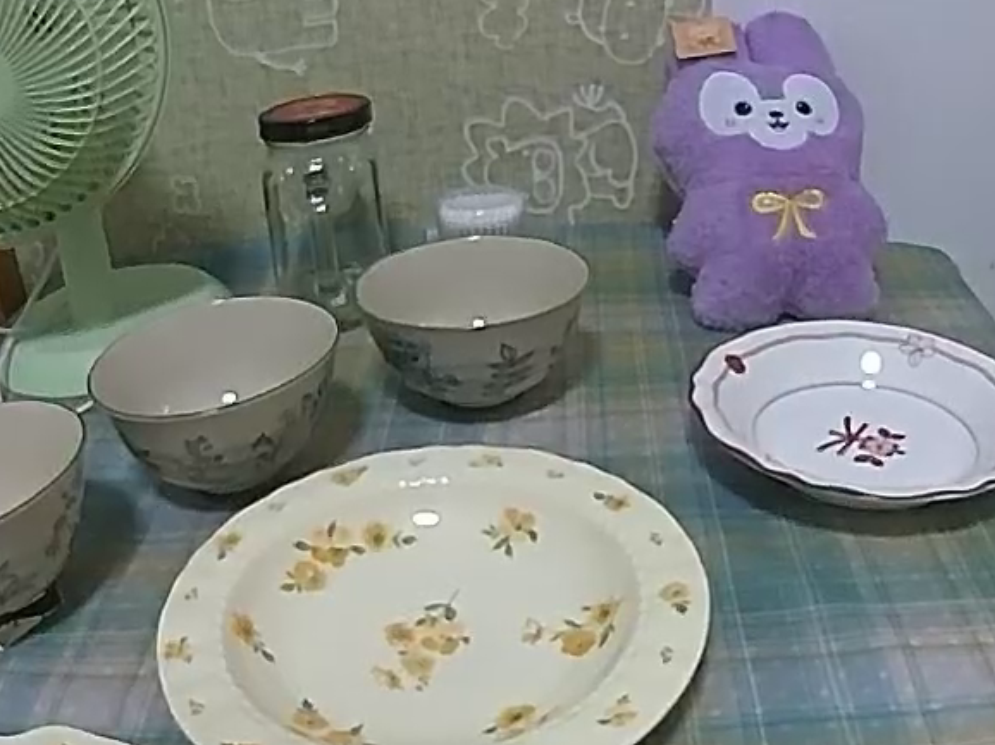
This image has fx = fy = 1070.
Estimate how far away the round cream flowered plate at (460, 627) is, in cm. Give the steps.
Physical size ≈ 20.1 cm
Opposite edges: (161, 671), (707, 597)
Apparent size = √((707 − 161)² + (671 − 597)²) = 551 px
Distance from the camera = focal length × physical size ÷ apparent size = 1070 × 20.1 ÷ 551 = 39.0 cm
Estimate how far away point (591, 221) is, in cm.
77.1
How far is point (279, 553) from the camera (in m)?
0.42
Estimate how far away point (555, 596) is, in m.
0.42
